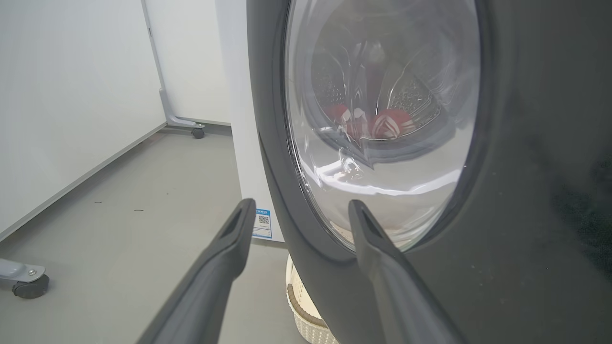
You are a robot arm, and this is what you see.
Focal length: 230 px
**Note to self: check how much farther point x=154, y=85 is from the camera than point x=56, y=267. Reply in plain English.**
Close to 48.5 centimeters.

**At what distance from the camera does point x=91, y=43 appear? Reply in plain English.**
Depth: 73.6 centimeters.

**Is it the case that point x=64, y=318 lies farther from the camera than point x=50, y=160? True or false?**
False.

**Next, the distance between point x=99, y=230 and point x=65, y=26. Reply in plain English.**
It's about 62.2 centimeters.

**how far away is point x=64, y=318 from point x=91, y=43
Reply in plain English.**
About 83.1 centimeters, straight-line.

**Determine the distance from point x=56, y=267 to point x=154, y=85. Reply in plain English.**
That's roughly 83.3 centimeters.

**What's the distance to point x=99, y=230 from the camera position? Reply in plain English.**
Looks like 67.7 centimeters.

